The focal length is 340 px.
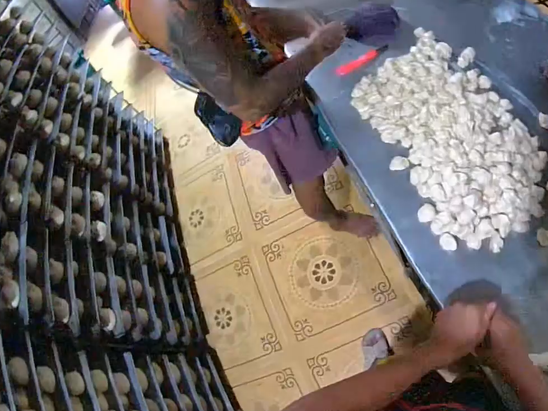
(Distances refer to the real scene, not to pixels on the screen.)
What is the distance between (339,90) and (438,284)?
54.2 centimetres

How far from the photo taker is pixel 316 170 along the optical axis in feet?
3.49

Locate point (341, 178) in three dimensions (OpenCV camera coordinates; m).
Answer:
(0.318, -0.128, 1.587)

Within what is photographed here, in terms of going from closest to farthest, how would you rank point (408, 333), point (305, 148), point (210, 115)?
point (210, 115) < point (305, 148) < point (408, 333)

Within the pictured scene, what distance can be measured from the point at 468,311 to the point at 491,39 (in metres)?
0.79

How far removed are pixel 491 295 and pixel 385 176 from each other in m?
0.35

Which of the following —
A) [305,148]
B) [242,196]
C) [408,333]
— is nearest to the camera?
[305,148]

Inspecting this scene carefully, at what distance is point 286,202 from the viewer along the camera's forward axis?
1.73 metres

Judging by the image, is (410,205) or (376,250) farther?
(376,250)

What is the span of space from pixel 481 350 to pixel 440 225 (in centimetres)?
27.5

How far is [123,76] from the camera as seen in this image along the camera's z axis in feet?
9.61

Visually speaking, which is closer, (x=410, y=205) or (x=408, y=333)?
(x=410, y=205)

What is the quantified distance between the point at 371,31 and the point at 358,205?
855 millimetres

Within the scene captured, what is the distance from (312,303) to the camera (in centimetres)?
147.2

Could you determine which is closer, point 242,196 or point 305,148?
point 305,148

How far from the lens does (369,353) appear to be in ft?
4.27

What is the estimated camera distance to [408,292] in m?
1.33

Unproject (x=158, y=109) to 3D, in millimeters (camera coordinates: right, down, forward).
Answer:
(-898, -669, 2407)

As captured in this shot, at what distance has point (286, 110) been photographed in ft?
2.68

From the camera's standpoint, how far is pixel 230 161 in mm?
1935

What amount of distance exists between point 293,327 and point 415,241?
0.94m

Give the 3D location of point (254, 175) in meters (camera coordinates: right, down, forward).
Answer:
(-0.104, -0.159, 1.846)

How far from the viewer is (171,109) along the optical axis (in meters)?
2.39
